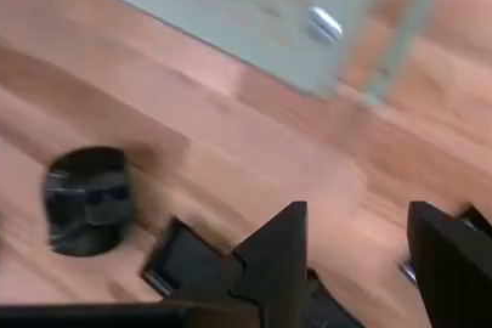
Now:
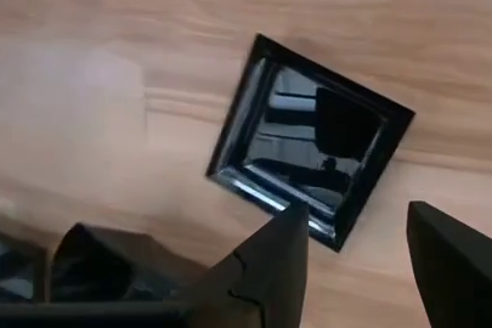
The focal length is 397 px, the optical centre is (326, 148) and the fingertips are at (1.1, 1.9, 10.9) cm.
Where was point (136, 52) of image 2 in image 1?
[371, 170]
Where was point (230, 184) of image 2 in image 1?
[402, 270]
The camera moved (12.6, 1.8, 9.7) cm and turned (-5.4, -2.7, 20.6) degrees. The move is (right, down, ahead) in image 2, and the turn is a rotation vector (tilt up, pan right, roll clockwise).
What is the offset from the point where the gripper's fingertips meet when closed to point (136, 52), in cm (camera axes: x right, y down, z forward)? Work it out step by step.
Match in image 1: (371, 170)
Lens distortion: small
Without the rotation = (371, 170) rotated by (5.4, 2.7, -20.6) degrees = (388, 113)
Parallax in x = 388 - 136 = 252 px
Pixels from centre = 388 - 326 = 62 px
Depth = (focal length · move right - pixels from centre · move ahead) / parallax = (397 · 12.6 - 62 · 9.7) / 252 = (5002.2 - 601.4) / 252 = 4400.8 / 252 = 17.5 cm
Right of the camera = (x - centre x) · depth / focal length = (136 - 326) · 17.5 / 397 = -8.4 cm
Down from the camera = (y - centre y) · depth / focal length = (52 - 148) · 17.5 / 397 = -4.2 cm
From the fingertips = (right, down, depth) - fingertips = (-8.4, -4.2, 17.5) - (1.1, 1.9, 10.9) = (-9.5, -6.1, 6.6) cm
Would the fingertips close on that exact spot? no
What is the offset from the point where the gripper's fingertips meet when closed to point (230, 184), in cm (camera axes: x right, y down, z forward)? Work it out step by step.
Match in image 1: (402, 270)
Lens distortion: small
Without the rotation = (402, 270) rotated by (5.4, 2.7, -20.6) degrees = (451, 195)
Parallax in x = 451 - 230 = 221 px
Pixels from centre = 451 - 326 = 125 px
Depth = (focal length · move right - pixels from centre · move ahead) / parallax = (397 · 12.6 - 125 · 9.7) / 221 = (5002.2 - 1212.5) / 221 = 3789.7 / 221 = 17.1 cm
Right of the camera = (x - centre x) · depth / focal length = (230 - 326) · 17.1 / 397 = -4.1 cm
Down from the camera = (y - centre y) · depth / focal length = (184 - 148) · 17.1 / 397 = 1.6 cm
From the fingertips = (right, down, depth) - fingertips = (-4.1, 1.6, 17.1) - (1.1, 1.9, 10.9) = (-5.2, -0.3, 6.2) cm
Would the fingertips close on that exact spot? no
